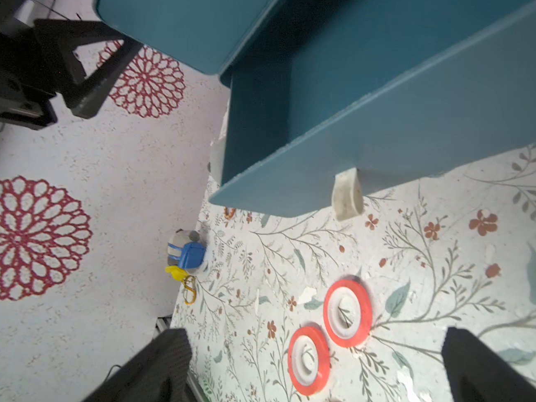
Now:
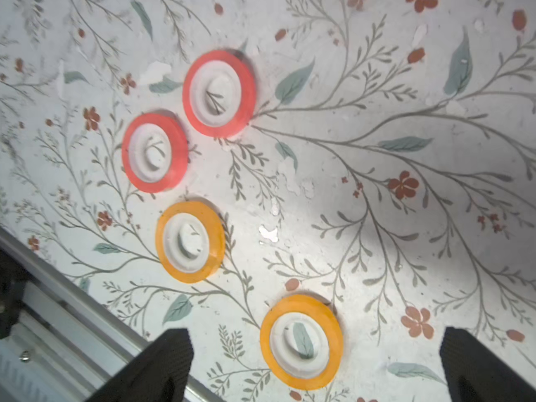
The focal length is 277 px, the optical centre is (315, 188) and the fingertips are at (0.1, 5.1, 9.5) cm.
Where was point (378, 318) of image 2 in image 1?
out of view
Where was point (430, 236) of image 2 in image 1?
out of view
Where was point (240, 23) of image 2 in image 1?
[355, 256]
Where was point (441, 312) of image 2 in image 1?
out of view
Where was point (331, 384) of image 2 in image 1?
out of view
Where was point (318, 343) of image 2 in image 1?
out of view
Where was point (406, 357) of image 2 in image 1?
out of view
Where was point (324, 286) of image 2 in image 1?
out of view
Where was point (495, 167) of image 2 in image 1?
out of view
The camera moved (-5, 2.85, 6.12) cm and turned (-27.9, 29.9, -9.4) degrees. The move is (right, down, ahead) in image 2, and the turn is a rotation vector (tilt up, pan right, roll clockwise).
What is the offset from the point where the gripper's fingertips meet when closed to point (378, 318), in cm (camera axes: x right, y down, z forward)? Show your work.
Same point in image 1: out of view, so can't triangulate
Estimated depth ~ 16.9 cm
Right of the camera ~ 3.8 cm
Down from the camera ~ 7.4 cm
Offset = (right, down, depth) - fingertips = (3.8, 7.4, 16.9) - (0.1, 5.1, 9.5) = (3.7, 2.3, 7.4) cm
Between the fingers? no
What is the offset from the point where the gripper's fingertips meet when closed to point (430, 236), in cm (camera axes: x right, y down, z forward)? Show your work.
Same point in image 1: out of view, so can't triangulate
Estimated depth ~ 15.8 cm
Right of the camera = (x - centre x) * depth / focal length = (430 - 315) * 15.8 / 277 = 6.6 cm
Down from the camera = (y - centre y) * depth / focal length = (236 - 188) * 15.8 / 277 = 2.7 cm
Offset = (right, down, depth) - fingertips = (6.6, 2.7, 15.8) - (0.1, 5.1, 9.5) = (6.5, -2.4, 6.3) cm
Between the fingers? no
